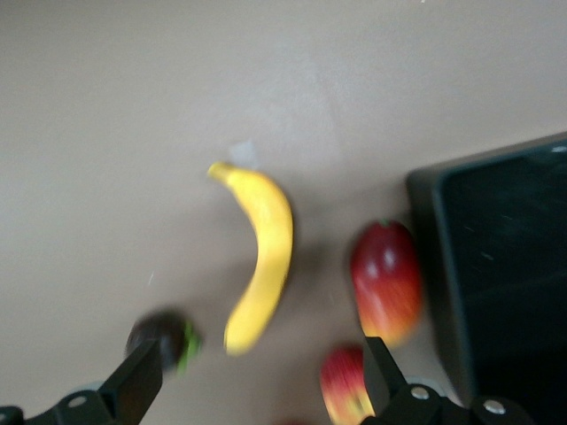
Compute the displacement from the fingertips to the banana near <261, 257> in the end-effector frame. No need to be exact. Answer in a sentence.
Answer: Seen from the gripper's frame, the fingertips reach the banana near <261, 257> by moving 1 cm to the left, 1 cm up and 16 cm forward.
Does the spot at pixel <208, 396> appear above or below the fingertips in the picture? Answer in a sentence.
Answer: In the picture, the spot at pixel <208, 396> is below the fingertips.
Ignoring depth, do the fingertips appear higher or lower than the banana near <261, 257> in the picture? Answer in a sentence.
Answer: In the picture, the fingertips appear lower than the banana near <261, 257>.
